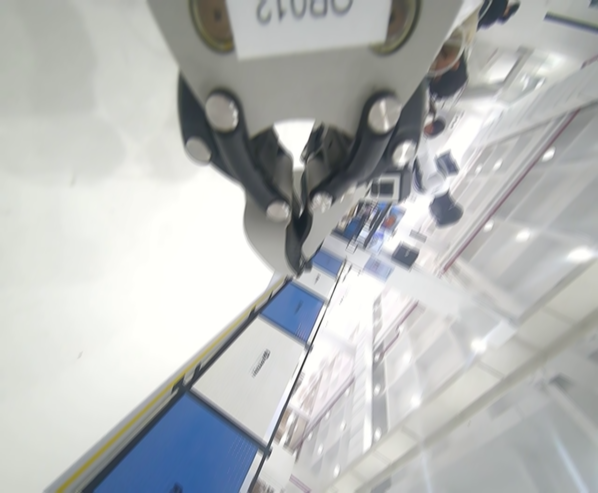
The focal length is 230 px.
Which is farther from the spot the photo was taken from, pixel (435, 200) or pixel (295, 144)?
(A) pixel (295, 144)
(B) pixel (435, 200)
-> B
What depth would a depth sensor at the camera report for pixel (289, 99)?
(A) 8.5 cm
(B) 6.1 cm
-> B
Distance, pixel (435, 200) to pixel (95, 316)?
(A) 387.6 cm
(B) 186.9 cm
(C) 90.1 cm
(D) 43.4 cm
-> B
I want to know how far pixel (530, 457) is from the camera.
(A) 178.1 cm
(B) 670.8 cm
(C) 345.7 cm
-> C
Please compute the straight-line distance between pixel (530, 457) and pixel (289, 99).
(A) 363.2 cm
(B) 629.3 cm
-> B
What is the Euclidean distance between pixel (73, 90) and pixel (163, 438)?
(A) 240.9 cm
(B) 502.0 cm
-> A
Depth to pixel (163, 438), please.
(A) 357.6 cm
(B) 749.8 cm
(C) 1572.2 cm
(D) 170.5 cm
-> D
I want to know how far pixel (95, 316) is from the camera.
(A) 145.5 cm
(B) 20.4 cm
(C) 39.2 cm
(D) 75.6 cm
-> B
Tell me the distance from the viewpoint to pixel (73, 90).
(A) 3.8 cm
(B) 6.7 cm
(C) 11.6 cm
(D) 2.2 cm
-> C
